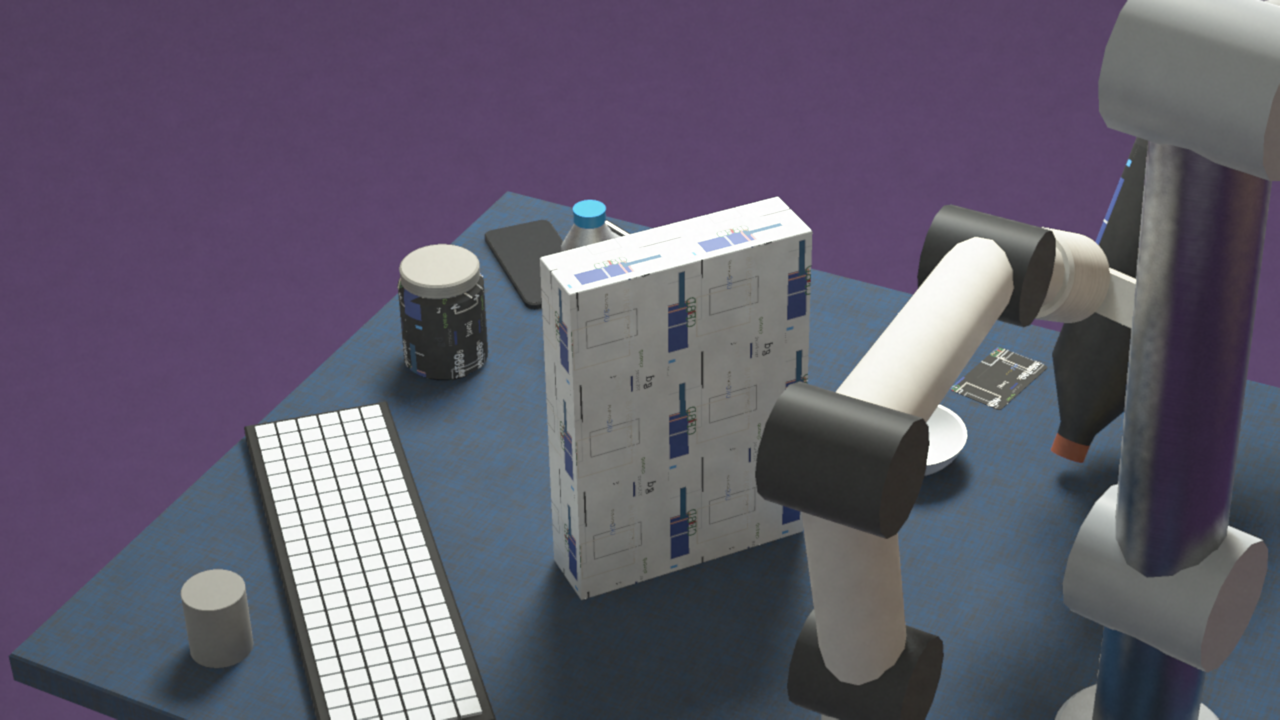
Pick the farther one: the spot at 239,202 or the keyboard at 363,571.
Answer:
the spot at 239,202
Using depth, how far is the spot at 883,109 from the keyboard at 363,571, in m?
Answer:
2.54 m
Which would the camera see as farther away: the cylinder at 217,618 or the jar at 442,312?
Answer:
the jar
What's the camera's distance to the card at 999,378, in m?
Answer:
2.16 m
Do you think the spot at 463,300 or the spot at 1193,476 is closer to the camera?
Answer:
the spot at 1193,476
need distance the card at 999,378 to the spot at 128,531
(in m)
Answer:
1.58 m
